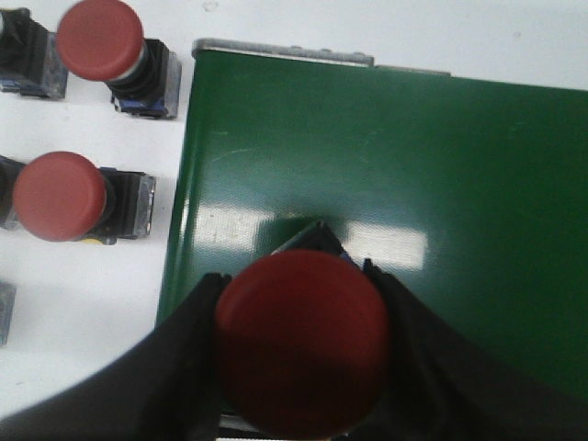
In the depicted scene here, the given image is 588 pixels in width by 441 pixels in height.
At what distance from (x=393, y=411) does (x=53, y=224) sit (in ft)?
0.508

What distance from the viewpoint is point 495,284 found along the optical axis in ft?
0.604

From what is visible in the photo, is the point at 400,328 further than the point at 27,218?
No

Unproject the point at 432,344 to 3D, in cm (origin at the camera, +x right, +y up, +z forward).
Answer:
(2.5, -2.7, 8.4)

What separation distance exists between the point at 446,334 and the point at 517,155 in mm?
126

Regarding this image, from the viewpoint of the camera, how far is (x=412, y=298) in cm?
10.6

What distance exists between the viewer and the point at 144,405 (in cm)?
6.3

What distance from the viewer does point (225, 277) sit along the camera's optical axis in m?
0.119

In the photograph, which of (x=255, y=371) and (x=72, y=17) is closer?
(x=255, y=371)

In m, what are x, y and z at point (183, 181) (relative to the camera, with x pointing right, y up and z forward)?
(-0.048, 0.008, 0.194)

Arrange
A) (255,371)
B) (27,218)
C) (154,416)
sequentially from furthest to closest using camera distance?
(27,218)
(255,371)
(154,416)

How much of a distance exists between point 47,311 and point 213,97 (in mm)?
164

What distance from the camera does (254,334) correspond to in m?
0.094

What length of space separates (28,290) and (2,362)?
1.67 inches

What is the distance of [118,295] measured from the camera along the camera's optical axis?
25.8 cm

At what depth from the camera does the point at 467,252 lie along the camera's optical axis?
0.186m

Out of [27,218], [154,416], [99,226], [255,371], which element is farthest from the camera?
[99,226]

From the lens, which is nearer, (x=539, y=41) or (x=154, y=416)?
(x=154, y=416)

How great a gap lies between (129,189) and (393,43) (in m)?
0.169

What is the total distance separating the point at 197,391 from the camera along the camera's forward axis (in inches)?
3.39

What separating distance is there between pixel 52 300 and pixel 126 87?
5.17 inches

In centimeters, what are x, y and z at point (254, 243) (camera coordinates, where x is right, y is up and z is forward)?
(-1.7, -1.8, 18.9)

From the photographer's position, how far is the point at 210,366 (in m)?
0.097
